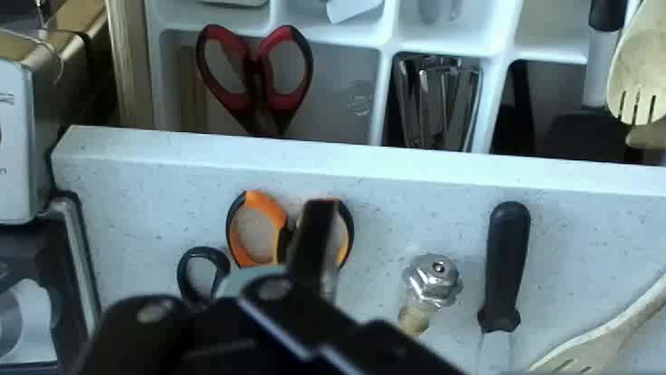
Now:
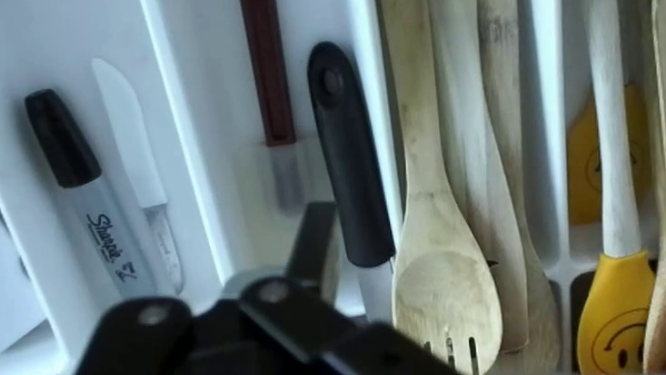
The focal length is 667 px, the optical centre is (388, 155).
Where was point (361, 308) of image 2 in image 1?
[584, 59]
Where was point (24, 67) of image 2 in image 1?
out of view
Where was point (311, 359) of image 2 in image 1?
on the gripper
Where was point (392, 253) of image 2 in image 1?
[622, 25]
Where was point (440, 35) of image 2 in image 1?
out of view
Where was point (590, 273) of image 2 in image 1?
out of view
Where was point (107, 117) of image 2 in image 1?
out of view
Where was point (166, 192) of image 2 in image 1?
out of view
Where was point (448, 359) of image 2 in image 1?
[633, 106]
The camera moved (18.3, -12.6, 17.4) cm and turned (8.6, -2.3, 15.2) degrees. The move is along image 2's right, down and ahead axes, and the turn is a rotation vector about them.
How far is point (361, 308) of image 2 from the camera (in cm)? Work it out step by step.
Match in image 1: (584, 59)
Lens distortion: small
With the camera's turn undone = (584, 59) rotated by (-8.6, 2.3, -15.2) degrees = (591, 107)
Parallax in x = 591 - 361 = 230 px
Pixels from centre = 591 - 388 = 203 px
Depth = (focal length × move right - pixels from centre × move ahead) / parallax = (667 × 18.3 - 203 × 17.4) / 230 = (12206.1 - 3532.2) / 230 = 8673.9 / 230 = 37.7 cm
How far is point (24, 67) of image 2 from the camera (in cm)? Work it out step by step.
Match in image 1: out of view, so can't triangulate
Estimated depth ≈ 33.4 cm
